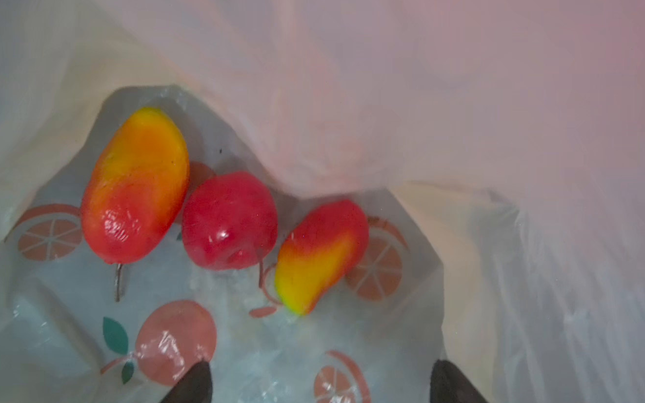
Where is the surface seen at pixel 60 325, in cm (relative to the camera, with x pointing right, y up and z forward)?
(-15.4, -6.7, 19.5)

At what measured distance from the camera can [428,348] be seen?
0.268 meters

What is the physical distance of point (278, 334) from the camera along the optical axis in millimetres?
234

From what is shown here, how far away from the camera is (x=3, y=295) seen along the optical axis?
189mm

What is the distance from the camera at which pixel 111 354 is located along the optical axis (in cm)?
20.0

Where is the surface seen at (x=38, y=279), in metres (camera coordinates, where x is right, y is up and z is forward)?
(-0.170, -0.043, 0.197)

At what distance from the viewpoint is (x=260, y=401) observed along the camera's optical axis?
0.219 metres

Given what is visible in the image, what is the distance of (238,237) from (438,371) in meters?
0.140

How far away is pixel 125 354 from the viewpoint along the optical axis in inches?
7.95

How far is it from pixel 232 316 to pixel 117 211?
0.316ft

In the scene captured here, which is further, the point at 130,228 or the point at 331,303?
the point at 331,303

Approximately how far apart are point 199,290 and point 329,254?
0.298 feet

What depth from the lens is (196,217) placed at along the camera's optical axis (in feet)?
0.662

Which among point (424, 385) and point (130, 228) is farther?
point (424, 385)

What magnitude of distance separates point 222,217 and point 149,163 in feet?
0.197

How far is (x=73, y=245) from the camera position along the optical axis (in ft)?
0.679

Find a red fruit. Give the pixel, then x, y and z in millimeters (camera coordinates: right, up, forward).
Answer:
(230, 221), at (-56, -11, 200)
